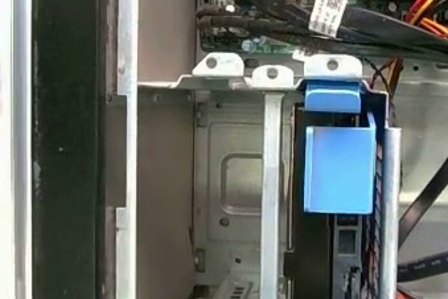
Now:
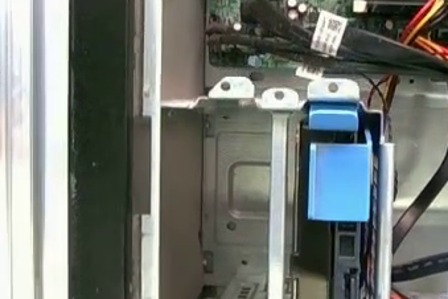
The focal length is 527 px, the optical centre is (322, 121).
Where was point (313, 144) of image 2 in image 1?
[310, 128]
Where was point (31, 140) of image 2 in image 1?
[11, 131]
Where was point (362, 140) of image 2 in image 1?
[365, 124]
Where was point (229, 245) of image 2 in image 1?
[222, 242]
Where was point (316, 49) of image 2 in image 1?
[314, 30]
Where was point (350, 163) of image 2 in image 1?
[351, 149]
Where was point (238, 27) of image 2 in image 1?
[231, 9]
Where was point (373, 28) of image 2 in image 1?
[375, 10]
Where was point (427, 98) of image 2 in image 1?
[433, 86]
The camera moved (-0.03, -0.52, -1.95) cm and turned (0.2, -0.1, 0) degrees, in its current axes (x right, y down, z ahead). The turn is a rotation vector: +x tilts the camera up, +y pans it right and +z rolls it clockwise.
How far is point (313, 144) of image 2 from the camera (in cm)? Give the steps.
In image 1: (310, 128)
Lens distortion: small
With the camera's turn undone = (310, 128) rotated by (-0.2, 0.1, 0) degrees = (311, 130)
Parallax in y = 130 - 144 = -14 px
Pixels from centre = 130 - 121 = 9 px
Depth = (focal length · move down - pixels from centre · move ahead) / parallax = (527 · (-0.52) - 9 · (-1.95)) / (-14) = (-274.04 - (-17.55)) / (-14) = -256.49 / (-14) = 18.3 cm
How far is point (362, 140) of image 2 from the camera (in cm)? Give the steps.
In image 1: (365, 124)
Lens distortion: small
With the camera's turn undone = (365, 124) rotated by (-0.2, 0.1, 0) degrees = (366, 126)
Parallax in y = 126 - 140 = -14 px
Pixels from centre = 126 - 121 = 5 px
Depth = (focal length · move down - pixels from centre · move ahead) / parallax = (527 · (-0.52) - 5 · (-1.95)) / (-14) = (-274.04 - (-9.75)) / (-14) = -264.29 / (-14) = 18.9 cm
